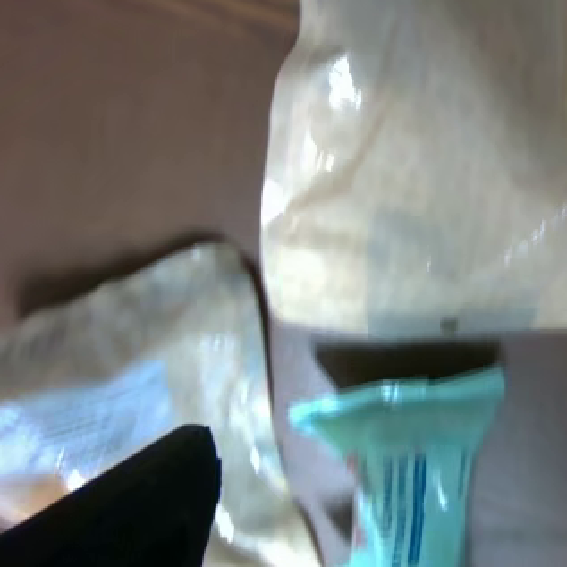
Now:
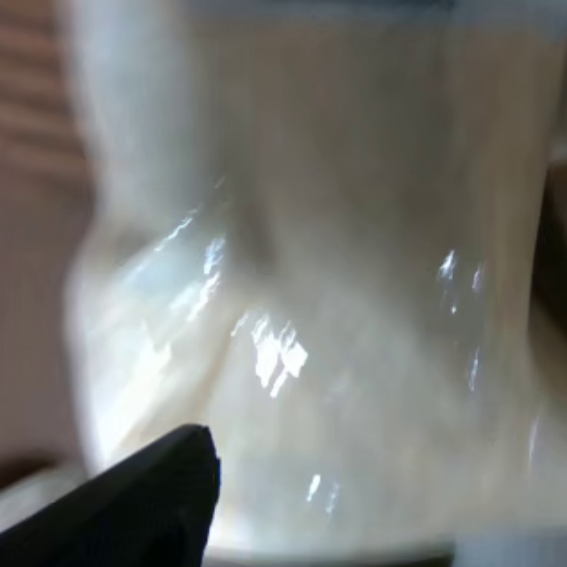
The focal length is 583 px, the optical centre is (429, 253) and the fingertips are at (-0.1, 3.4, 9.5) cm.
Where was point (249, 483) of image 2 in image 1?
[376, 238]
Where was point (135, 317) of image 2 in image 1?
[315, 108]
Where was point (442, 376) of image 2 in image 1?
[523, 141]
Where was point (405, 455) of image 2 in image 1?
[491, 214]
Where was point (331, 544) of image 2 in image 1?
[424, 294]
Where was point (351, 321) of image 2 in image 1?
[468, 104]
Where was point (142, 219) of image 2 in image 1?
[330, 41]
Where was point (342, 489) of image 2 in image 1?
[441, 245]
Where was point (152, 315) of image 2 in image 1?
[328, 108]
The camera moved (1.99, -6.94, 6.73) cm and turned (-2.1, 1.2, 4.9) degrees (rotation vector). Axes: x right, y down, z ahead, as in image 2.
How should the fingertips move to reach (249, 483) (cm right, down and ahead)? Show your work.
In image 1: (376, 238)
Lens distortion: small
Without the rotation = (376, 238) rotated by (2.1, -1.2, -4.9) degrees = (362, 222)
Disparity in y = 222 - 483 = -261 px
Pixels from centre = 222 - 253 = -31 px
Depth = (focal length * move down - pixels from centre * move ahead) / disparity = (583 * (-6.94) - (-31) * 6.73) / (-261) = (-4046.02 - (-208.63)) / (-261) = -3837.39 / (-261) = 14.7 cm
Right of the camera = (x - centre x) * depth / focal length = (249 - 429) * 14.7 / 583 = -4.5 cm
Down from the camera = (y - centre y) * depth / focal length = (483 - 253) * 14.7 / 583 = 5.8 cm
From the fingertips = (right, down, depth) - fingertips = (-4.5, 5.8, 14.7) - (-0.1, 3.4, 9.5) = (-4.4, 2.4, 5.2) cm
Would closing now pinch that exact spot? no
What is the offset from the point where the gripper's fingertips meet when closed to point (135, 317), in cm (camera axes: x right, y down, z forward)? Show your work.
In image 1: (315, 108)
Lens distortion: small
Without the rotation = (315, 108) rotated by (2.1, -1.2, -4.9) degrees = (288, 95)
Disparity in y = 95 - 317 = -222 px
Pixels from centre = 95 - 253 = -158 px
Depth = (focal length * move down - pixels from centre * move ahead) / disparity = (583 * (-6.94) - (-158) * 6.73) / (-222) = (-4046.02 - (-1063.34)) / (-222) = -2982.68 / (-222) = 13.4 cm
Right of the camera = (x - centre x) * depth / focal length = (135 - 429) * 13.4 / 583 = -6.8 cm
Down from the camera = (y - centre y) * depth / focal length = (317 - 253) * 13.4 / 583 = 1.5 cm
From the fingertips = (right, down, depth) - fingertips = (-6.8, 1.5, 13.4) - (-0.1, 3.4, 9.5) = (-6.7, -1.9, 3.9) cm
Would closing now pinch that exact spot? no
